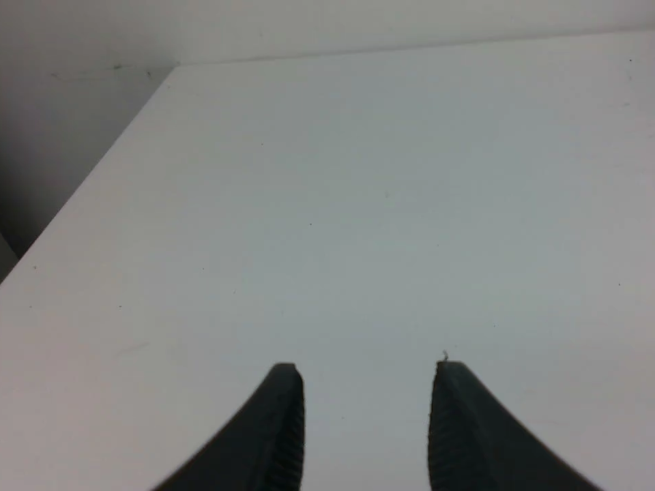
**Say how much deeper the spot at pixel (281,151) sits than the spot at pixel (41,339). Give it in centimeters. No need to be exact. Number only.**
10

**Say how much deeper the spot at pixel (527,48) sits than the spot at pixel (458,448). Give it in centimeters. No need to be exact. Number only.**
41

**Okay, how far behind the spot at pixel (605,133) does the spot at pixel (577,37) sit in centimeters? No need to be exact. Number only.**
11

**Please estimate how far the spot at pixel (281,151) lies from the spot at pixel (531,150). Give it in centimeters. No need to be exact. Number only.**
17

**How far does the spot at pixel (531,150) lie from the point of view of this shot in centimeters? No need to be exact. Number only.**
39

**What is the Euclidean distance between the spot at pixel (41,339) and the spot at pixel (577,37) in centimeters? No need to be exact. Number only.**
45

